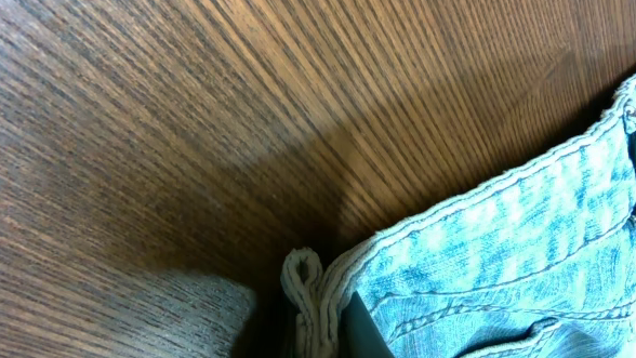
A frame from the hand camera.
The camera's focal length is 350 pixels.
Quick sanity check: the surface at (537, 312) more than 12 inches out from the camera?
no
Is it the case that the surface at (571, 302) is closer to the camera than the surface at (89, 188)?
no
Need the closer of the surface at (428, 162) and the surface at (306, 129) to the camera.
surface at (306, 129)
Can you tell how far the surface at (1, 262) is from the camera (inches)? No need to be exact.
3
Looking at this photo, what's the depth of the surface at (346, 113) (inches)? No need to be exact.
4
